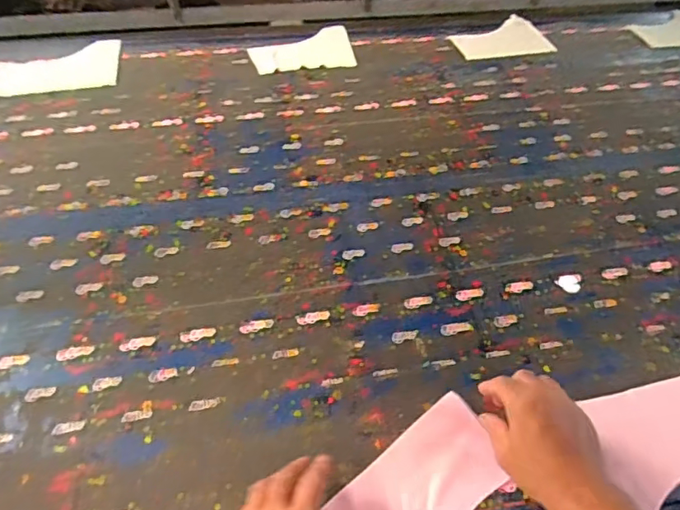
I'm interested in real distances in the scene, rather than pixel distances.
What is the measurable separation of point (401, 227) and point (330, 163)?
195mm

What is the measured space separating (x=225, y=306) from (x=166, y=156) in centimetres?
36.3

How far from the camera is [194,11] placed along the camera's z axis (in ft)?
4.239

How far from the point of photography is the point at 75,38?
1.238 meters

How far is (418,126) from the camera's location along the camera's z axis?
1.001 m

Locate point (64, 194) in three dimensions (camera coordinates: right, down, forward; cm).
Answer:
(-45.8, -10.1, 86.6)

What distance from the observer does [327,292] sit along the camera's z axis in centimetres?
73.2

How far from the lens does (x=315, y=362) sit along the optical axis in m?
0.661

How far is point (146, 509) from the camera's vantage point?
55.1cm

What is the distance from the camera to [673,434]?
23.73 inches

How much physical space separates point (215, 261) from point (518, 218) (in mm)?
489

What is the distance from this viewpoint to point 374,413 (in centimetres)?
61.9

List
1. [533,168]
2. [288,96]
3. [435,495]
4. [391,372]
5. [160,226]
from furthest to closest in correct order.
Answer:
[288,96] → [533,168] → [160,226] → [391,372] → [435,495]

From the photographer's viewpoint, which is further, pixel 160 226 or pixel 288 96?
pixel 288 96

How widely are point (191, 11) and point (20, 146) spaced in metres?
0.569

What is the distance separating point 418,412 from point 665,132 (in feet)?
2.570

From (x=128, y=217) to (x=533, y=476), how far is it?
688 mm

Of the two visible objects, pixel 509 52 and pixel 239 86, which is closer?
pixel 239 86

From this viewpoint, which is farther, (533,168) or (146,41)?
(146,41)

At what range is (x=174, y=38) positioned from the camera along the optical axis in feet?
4.059

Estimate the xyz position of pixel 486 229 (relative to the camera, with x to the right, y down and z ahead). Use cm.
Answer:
(23.6, -4.1, 81.7)

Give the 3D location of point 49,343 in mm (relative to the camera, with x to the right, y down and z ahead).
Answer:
(-378, 116, 677)

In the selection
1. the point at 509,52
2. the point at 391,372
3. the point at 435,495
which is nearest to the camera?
the point at 435,495
